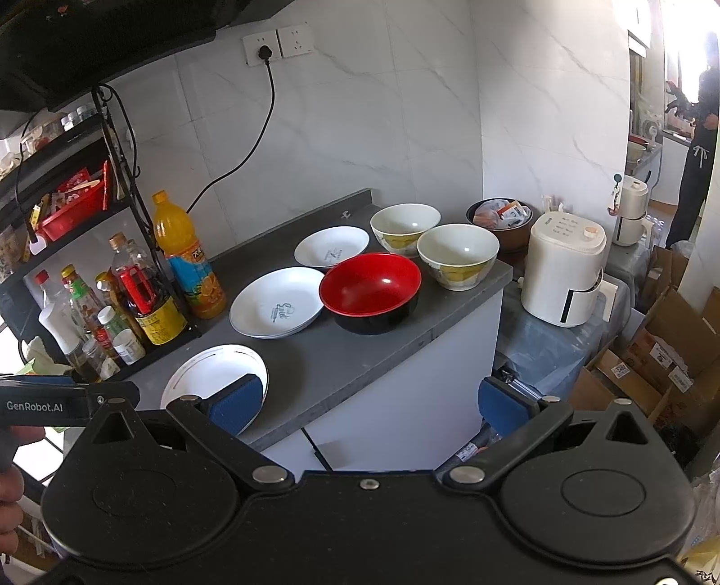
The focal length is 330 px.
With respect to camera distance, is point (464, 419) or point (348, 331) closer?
point (348, 331)

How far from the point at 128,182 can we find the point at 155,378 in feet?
1.31

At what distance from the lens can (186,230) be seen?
56.6cm

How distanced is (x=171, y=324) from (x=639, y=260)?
58.33 inches

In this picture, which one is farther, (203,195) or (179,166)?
(203,195)

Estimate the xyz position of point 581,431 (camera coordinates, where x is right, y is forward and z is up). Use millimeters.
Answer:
(57, 71, -36)

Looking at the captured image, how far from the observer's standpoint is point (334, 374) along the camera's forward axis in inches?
19.90

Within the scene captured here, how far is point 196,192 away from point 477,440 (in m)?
1.16

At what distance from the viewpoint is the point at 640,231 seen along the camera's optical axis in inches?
38.43

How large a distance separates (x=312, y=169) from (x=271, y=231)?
200 millimetres

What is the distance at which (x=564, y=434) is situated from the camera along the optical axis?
0.243 feet

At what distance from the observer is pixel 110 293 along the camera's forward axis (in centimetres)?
52.0

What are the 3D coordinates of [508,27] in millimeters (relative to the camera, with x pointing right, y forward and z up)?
(461, 770, 896)

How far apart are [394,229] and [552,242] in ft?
1.26

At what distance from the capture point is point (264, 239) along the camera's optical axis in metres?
0.83

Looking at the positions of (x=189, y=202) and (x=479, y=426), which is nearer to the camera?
(x=189, y=202)

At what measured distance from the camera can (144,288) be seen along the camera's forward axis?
537 millimetres

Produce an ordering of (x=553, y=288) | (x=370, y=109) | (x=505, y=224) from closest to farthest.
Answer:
(x=553, y=288)
(x=370, y=109)
(x=505, y=224)

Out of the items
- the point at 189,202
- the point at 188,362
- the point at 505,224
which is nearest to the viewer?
the point at 188,362

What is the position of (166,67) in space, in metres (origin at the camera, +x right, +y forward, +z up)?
(-0.443, 0.497, 0.500)

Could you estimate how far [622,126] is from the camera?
670 mm

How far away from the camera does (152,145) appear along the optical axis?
22.47 inches

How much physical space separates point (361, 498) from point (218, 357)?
21.80 inches
